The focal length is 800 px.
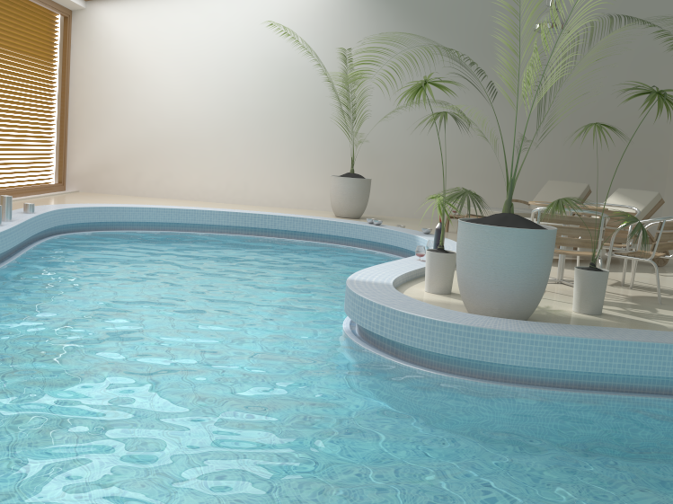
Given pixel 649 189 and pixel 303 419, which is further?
pixel 649 189

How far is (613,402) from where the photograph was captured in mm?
4519

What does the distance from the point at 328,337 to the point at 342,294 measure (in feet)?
5.73

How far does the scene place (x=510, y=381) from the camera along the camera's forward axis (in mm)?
4782

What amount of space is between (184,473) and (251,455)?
328 mm

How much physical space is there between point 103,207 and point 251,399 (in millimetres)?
7039

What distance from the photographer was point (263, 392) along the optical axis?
4.24 metres

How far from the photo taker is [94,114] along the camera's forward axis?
13535 mm

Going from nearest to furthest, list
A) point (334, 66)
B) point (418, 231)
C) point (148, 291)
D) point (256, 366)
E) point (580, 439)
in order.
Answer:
1. point (580, 439)
2. point (256, 366)
3. point (148, 291)
4. point (418, 231)
5. point (334, 66)

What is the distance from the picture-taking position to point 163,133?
1356cm

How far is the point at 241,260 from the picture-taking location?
8.91 meters

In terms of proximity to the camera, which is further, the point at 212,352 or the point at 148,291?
the point at 148,291

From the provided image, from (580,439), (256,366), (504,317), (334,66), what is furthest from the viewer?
(334,66)

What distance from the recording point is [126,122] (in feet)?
44.4

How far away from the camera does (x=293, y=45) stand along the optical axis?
13.3 meters

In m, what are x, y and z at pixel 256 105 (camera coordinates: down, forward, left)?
(-2.47, 13.47, 1.35)

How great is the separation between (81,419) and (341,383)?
57.9 inches

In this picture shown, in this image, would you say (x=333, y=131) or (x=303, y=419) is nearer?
(x=303, y=419)

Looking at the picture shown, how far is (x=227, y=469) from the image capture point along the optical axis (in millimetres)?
3207

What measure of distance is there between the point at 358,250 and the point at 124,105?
211 inches

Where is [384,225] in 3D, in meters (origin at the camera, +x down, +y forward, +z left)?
(-0.35, 10.84, -0.65)

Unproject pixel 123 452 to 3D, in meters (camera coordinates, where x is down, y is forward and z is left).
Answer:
(0.82, 3.30, 0.88)

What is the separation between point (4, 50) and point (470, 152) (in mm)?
7405
